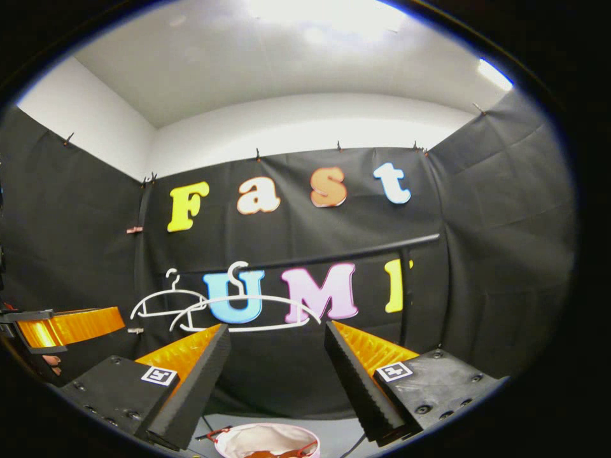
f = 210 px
The real-world distance between the spot at (244, 238) and the spot at (252, 200) is approximately 23 cm.
Checking the spot at (301, 327) against the spot at (282, 97), the one with less depth is the spot at (301, 327).
In this image, the depth of the spot at (244, 238) is roughly 95 cm.
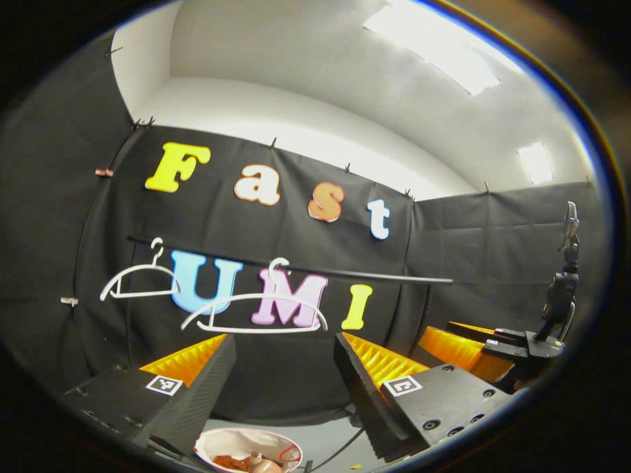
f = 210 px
The real-world distance between the spot at (221, 283) and the spot at (258, 113) is approximately 138 cm.
Checking the spot at (279, 201) against the spot at (207, 98), the one with less depth is the spot at (279, 201).
In this image, the depth of the spot at (224, 214) is roughly 80 cm.
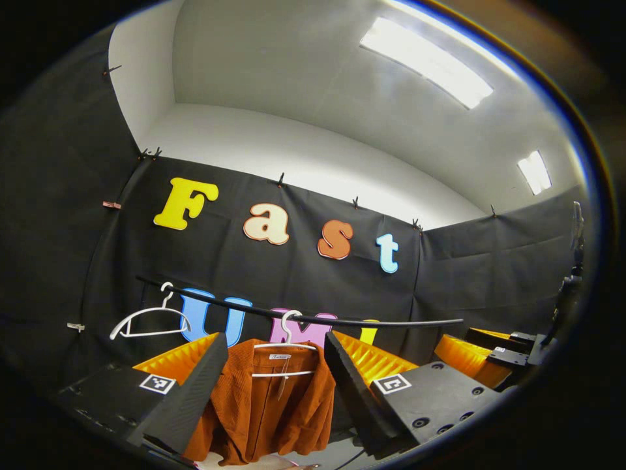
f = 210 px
The real-world distance between the spot at (349, 272) and the spot at (126, 238) is approximately 117 cm.
Checking the spot at (323, 254) against the spot at (383, 100), the one with less depth is the spot at (323, 254).
In this image, the depth of the spot at (349, 272) is roughly 109 cm.
